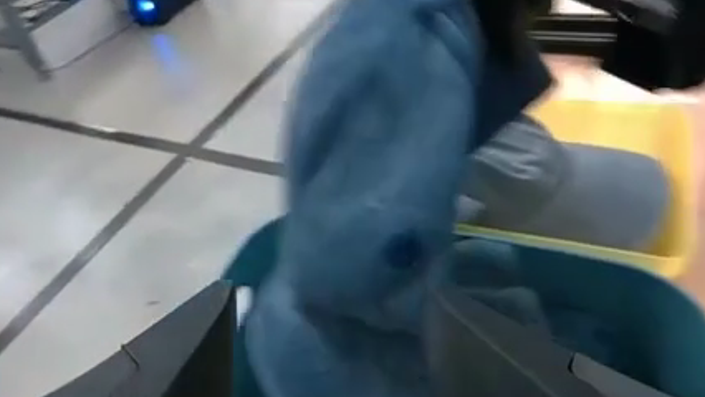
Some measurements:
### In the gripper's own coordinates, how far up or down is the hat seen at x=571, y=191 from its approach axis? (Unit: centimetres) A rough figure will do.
Down: 7 cm

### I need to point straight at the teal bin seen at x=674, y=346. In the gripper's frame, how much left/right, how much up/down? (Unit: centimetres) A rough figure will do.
Right: 20 cm / down: 11 cm

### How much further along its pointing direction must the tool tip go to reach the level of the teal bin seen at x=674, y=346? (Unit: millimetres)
153 mm

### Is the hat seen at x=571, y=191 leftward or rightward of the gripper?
Right

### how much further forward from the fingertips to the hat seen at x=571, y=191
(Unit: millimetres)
320 mm

